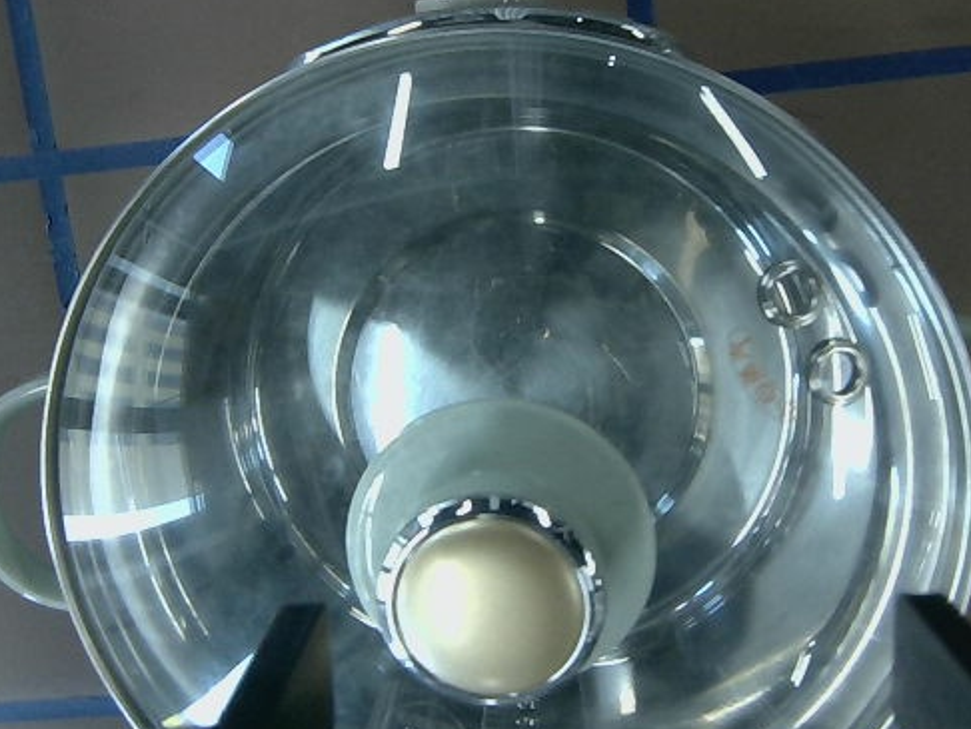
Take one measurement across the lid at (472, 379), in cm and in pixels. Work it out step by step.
True size ≈ 23.1 cm
Edges: (52, 379), (970, 379)
Apparent size = 970 − 52 = 918 px
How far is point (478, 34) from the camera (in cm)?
22.3
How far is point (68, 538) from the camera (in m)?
0.24
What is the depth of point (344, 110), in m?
0.23
